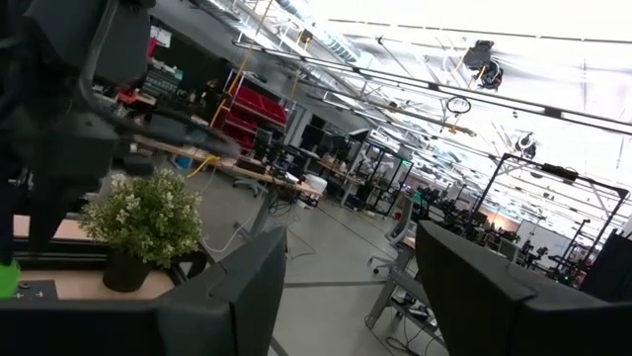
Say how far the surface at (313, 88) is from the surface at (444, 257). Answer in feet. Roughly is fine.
Close to 18 ft.
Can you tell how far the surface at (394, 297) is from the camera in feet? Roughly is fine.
The depth is 8 ft.
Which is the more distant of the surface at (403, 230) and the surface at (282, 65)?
The surface at (282, 65) is more distant.
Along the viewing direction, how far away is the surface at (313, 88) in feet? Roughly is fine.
The camera is 17 ft from the surface at (313, 88).
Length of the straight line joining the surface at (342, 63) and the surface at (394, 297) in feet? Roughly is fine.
Best guess: 12 ft.
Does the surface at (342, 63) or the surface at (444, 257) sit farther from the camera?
That's the surface at (342, 63).
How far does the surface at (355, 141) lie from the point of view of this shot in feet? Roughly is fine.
Approximately 17 ft.
